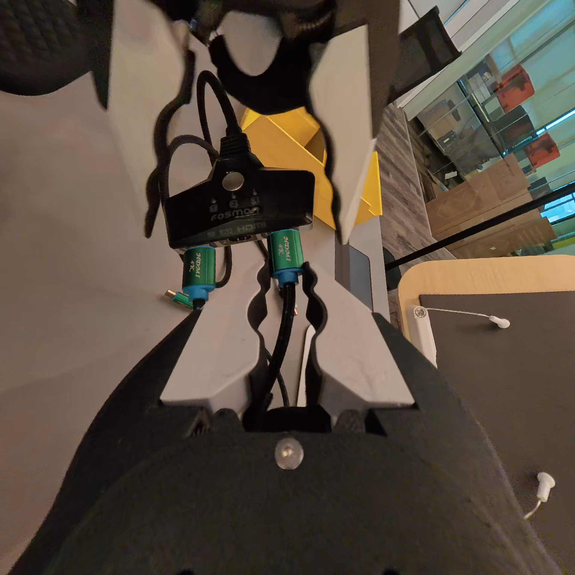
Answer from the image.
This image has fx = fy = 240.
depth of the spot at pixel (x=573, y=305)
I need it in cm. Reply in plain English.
From the lens, the spot at pixel (x=573, y=305) is about 26.5 cm away.

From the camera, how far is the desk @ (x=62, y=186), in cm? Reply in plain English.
The photo places the desk @ (x=62, y=186) at a depth of 25.7 cm.

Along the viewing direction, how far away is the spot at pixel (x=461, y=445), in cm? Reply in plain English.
In camera coordinates, the spot at pixel (x=461, y=445) has a depth of 5.5 cm.

